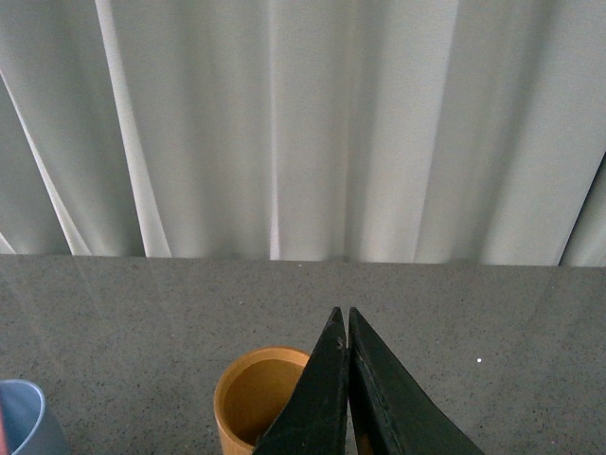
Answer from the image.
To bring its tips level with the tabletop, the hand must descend 29 cm.
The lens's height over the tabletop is 36 cm.
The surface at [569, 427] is 0 cm above the tabletop.
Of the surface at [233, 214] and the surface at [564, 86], the surface at [233, 214] is lower.
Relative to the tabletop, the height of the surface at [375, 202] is 10 cm.
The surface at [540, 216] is 9 cm above the tabletop.
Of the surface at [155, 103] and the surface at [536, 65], the surface at [536, 65] is higher.
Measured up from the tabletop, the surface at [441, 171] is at 16 cm.
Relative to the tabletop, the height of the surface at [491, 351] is 0 cm.
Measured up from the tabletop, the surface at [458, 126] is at 22 cm.
